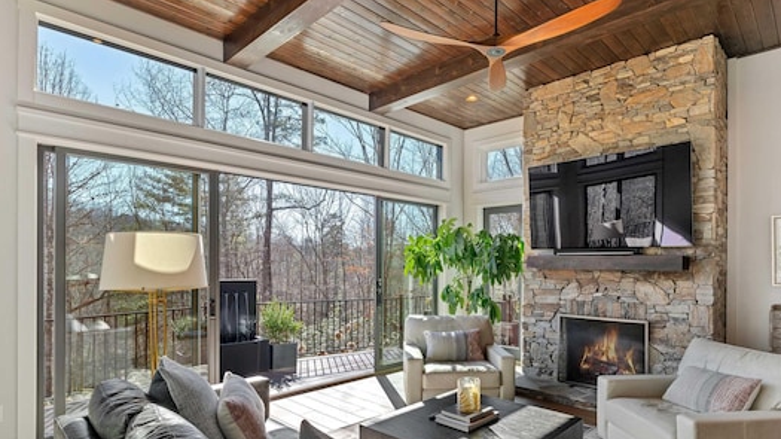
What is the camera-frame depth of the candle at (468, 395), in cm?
291.8
